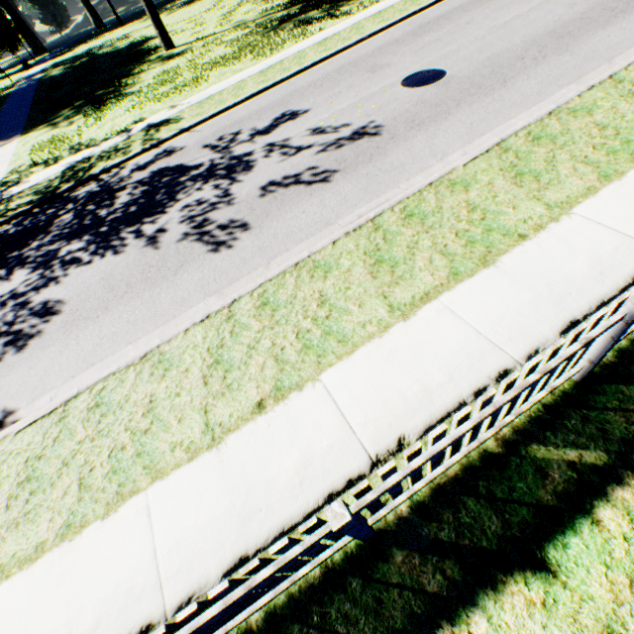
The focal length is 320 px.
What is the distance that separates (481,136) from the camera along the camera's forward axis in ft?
19.8

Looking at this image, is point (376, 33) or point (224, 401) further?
point (376, 33)

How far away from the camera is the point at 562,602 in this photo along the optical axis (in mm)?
2260

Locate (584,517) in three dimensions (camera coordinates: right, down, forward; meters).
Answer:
(2.11, 1.58, 2.49)

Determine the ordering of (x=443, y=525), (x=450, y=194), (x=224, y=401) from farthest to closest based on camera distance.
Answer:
1. (x=450, y=194)
2. (x=224, y=401)
3. (x=443, y=525)

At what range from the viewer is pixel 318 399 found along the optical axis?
141 inches

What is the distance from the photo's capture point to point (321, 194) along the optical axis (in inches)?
247

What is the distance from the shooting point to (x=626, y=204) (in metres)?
4.07

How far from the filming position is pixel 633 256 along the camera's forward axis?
3.61m

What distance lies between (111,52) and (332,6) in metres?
28.0

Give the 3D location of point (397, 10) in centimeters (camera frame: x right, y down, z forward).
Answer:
(321, -1220, 1262)

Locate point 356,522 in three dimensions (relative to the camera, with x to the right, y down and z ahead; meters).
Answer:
(0.24, 1.26, 1.95)

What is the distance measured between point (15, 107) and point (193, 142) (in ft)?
95.0

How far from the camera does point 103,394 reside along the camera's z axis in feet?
14.6

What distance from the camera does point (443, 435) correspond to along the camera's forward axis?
204 cm

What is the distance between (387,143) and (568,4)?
751 centimetres

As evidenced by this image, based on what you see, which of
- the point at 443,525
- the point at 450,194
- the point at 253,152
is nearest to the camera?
the point at 443,525

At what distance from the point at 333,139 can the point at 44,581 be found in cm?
874

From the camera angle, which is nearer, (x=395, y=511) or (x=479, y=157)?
(x=395, y=511)

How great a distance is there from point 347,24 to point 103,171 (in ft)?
38.3

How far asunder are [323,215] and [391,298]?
2.51 meters

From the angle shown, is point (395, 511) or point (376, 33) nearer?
point (395, 511)

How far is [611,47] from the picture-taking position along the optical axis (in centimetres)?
675
